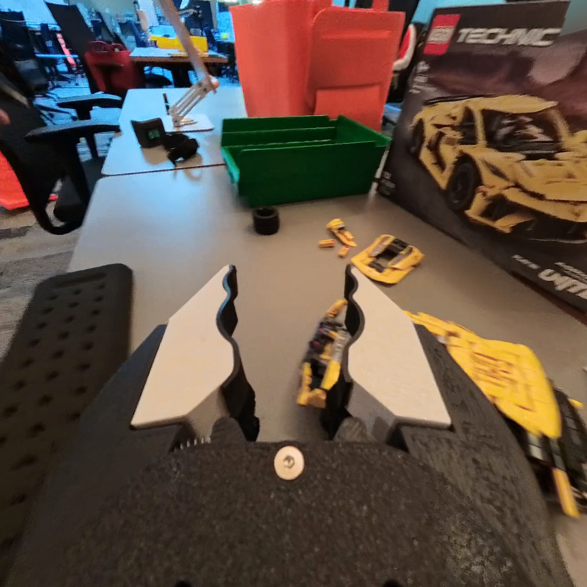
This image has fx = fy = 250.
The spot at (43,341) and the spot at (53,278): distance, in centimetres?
10.1
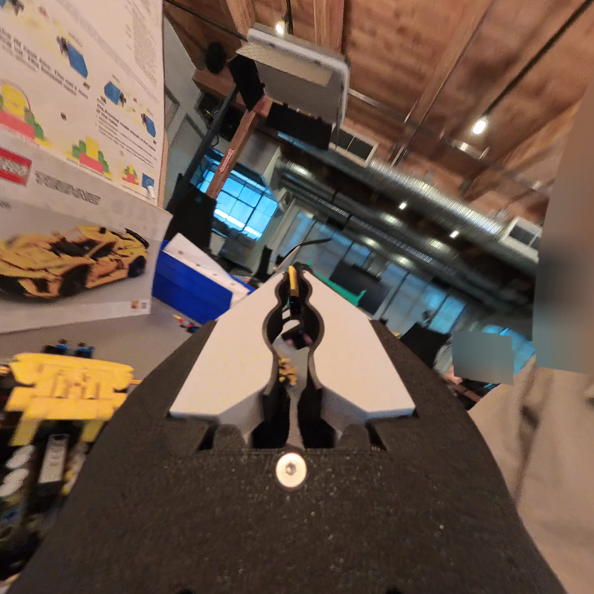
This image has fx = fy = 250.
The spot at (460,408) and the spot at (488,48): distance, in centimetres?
349.7
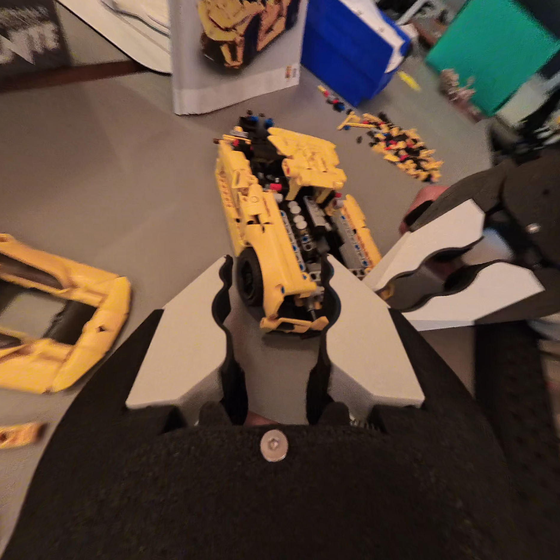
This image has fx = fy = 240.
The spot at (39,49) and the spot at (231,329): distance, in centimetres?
28.1
